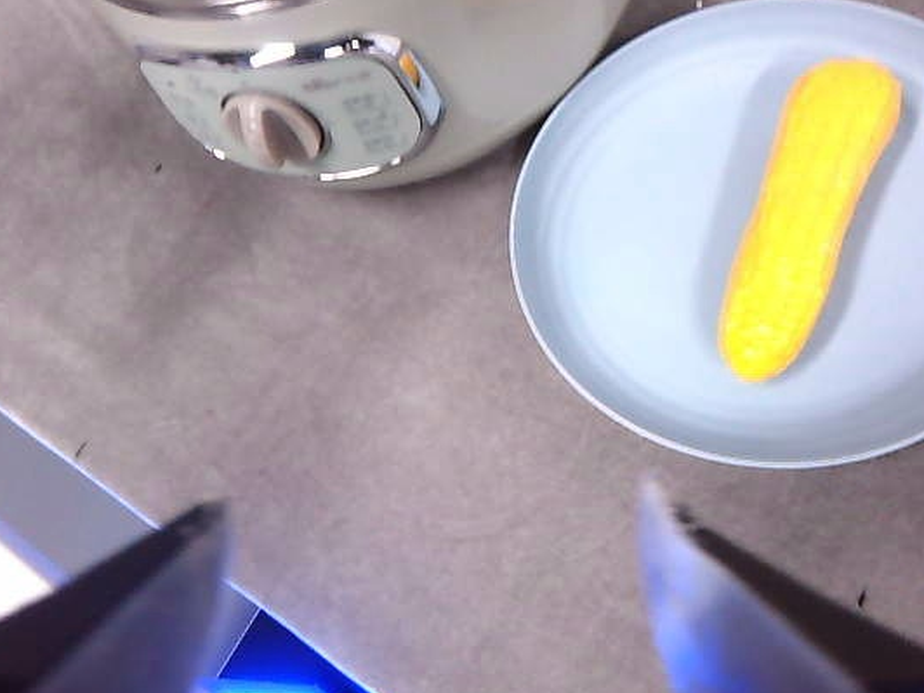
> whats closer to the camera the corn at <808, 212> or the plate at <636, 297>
corn
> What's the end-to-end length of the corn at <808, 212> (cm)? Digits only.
13.1
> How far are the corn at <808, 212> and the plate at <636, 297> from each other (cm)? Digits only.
7.3
